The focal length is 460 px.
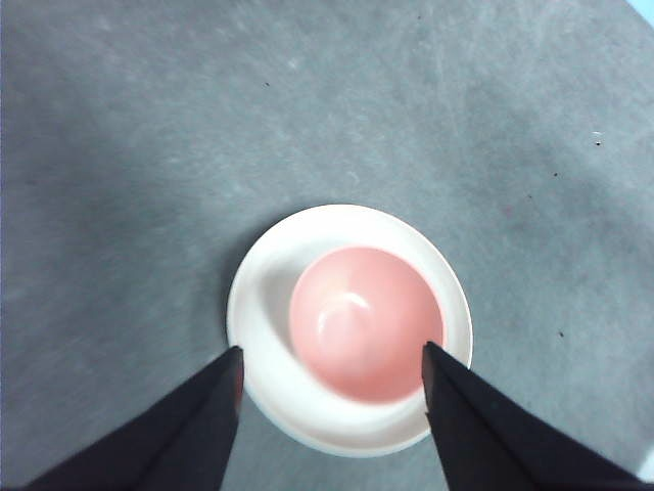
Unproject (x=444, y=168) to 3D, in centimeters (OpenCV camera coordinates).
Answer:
(11.5, -8.2, 48.8)

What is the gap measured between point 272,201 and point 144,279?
4.99 inches

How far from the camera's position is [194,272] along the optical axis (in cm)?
37.4

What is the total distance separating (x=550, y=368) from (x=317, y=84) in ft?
1.178

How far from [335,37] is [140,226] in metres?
0.301

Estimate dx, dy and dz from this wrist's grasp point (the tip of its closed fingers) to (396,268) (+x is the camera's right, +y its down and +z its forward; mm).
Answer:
(49, -12, 249)

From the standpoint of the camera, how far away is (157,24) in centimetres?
45.5

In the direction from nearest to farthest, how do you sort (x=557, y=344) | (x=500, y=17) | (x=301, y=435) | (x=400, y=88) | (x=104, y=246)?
1. (x=301, y=435)
2. (x=104, y=246)
3. (x=557, y=344)
4. (x=400, y=88)
5. (x=500, y=17)

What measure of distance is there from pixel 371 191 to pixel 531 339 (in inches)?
8.08

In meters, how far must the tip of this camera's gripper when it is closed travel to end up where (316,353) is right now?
0.253

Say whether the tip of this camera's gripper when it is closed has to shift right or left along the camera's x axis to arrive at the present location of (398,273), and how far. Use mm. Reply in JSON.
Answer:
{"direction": "right", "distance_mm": 50}

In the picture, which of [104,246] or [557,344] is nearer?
[104,246]

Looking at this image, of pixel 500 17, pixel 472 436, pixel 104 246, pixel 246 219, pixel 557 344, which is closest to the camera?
pixel 472 436

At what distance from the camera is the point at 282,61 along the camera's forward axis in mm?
481

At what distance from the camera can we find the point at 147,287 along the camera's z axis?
35.9 cm

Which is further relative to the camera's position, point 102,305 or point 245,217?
point 245,217

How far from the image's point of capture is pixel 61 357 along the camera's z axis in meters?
0.325

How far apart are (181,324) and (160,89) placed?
0.725 feet

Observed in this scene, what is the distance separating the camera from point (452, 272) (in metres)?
0.413

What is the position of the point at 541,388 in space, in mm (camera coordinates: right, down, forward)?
(186, 128, 421)

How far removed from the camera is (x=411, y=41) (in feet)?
1.796

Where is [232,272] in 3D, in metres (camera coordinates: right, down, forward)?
(-0.084, 0.022, 0.383)

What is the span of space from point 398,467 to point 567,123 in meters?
0.448

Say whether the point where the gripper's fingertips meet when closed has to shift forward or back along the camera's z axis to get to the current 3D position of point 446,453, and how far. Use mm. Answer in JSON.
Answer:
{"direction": "back", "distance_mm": 20}

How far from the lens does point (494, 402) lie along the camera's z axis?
89 mm

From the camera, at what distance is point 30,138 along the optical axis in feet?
1.239

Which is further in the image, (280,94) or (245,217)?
(280,94)
